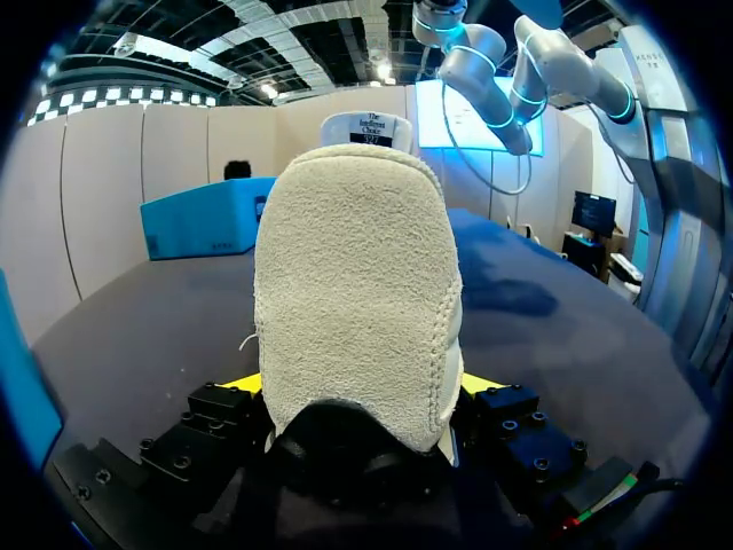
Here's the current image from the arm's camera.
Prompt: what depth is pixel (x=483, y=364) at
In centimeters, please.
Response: It's about 15.0 cm away.

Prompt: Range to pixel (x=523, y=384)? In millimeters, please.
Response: 127 mm.

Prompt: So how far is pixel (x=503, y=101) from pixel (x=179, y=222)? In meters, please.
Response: The distance is about 0.756 m.

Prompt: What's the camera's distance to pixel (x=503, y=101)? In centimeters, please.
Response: About 37.0 cm.

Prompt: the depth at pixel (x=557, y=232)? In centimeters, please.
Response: It's 185.2 cm away.

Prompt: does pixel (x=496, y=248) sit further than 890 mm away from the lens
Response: no

